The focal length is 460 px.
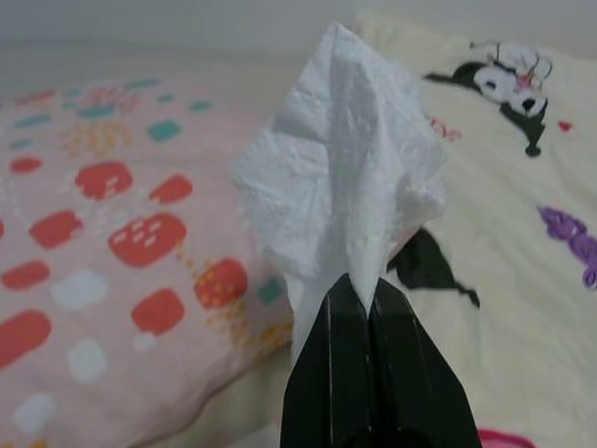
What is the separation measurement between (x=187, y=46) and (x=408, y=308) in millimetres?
845

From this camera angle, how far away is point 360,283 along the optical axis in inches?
3.65

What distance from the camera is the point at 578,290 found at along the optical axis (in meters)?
0.450

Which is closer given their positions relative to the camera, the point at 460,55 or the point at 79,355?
the point at 79,355

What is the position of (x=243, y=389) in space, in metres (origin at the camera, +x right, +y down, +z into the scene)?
(-0.045, 0.135, 0.374)

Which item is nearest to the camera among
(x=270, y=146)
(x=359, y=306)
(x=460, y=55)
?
(x=359, y=306)

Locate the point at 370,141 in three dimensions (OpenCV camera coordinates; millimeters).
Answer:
(19, -21, 117)

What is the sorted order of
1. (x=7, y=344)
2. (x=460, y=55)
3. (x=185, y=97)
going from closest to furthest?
1. (x=7, y=344)
2. (x=185, y=97)
3. (x=460, y=55)

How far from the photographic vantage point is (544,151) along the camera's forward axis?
0.597m

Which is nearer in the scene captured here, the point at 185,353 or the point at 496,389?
the point at 185,353

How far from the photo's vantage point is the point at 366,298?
0.296ft

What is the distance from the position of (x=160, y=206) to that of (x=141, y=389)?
12.0 cm

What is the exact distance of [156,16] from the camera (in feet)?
2.629

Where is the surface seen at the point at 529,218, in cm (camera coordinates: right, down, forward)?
(26.1, -0.6, 50.7)

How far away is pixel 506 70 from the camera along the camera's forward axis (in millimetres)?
709

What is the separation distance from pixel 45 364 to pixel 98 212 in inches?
3.99

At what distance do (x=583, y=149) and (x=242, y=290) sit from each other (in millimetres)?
543

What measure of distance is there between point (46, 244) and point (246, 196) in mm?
198

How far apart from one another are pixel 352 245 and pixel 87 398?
229 millimetres

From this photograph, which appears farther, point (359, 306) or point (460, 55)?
point (460, 55)

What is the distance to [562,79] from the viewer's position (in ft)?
2.325

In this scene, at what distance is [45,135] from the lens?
0.373 metres

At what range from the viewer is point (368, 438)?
64 millimetres
